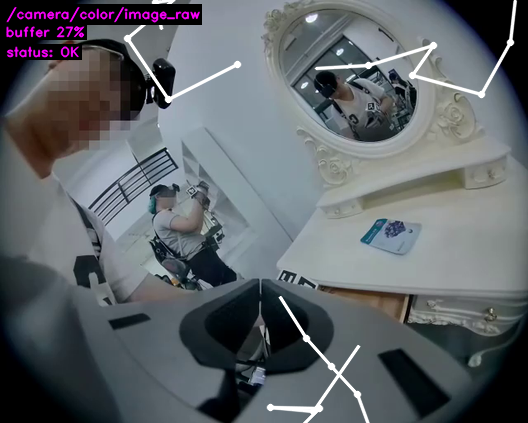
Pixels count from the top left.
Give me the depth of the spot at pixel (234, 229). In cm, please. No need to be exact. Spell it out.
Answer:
One hundred seventy-nine centimetres.
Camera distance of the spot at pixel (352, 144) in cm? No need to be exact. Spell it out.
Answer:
Thirty-seven centimetres.
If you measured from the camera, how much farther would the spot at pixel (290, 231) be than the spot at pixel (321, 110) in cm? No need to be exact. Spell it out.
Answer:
Seventy-seven centimetres.
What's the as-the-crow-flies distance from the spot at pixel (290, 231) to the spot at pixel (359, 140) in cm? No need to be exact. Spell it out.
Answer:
Ninety-one centimetres.
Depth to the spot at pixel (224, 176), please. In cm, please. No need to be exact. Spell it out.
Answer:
One hundred two centimetres.
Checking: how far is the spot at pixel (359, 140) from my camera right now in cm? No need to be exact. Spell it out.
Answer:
Thirty-six centimetres.
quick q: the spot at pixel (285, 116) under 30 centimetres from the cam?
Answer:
Nope.
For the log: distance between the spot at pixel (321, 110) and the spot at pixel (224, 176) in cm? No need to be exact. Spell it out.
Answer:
Eighty-five centimetres.
